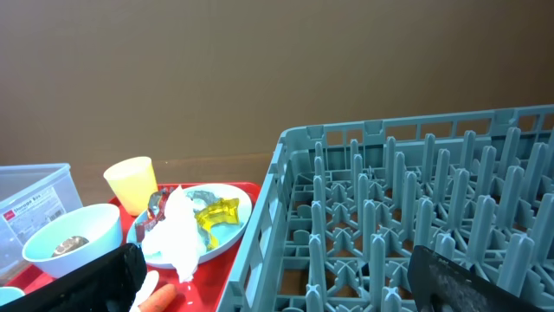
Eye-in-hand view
(1) If a waterline drawn on the image rose steadily from its bottom edge, which of the white tissue or the yellow cup would it reach first?
Solution: the white tissue
(2) Is the right half of the image free of the white tissue?
Solution: yes
(3) Which side, right or left, should the arm veer to deliberately nudge the yellow cup?
Solution: left
(4) To push the yellow cup off the nearer of the photo's left and right edges, which side of it do I poke, left or right?
Solution: right
(5) If this picture were rotated 90 degrees clockwise, which of the white tissue or the yellow cup would be further left?
Solution: the white tissue
(6) Gripper shoves the white tissue sideways, camera view: which way does it go, right or left?
Solution: left
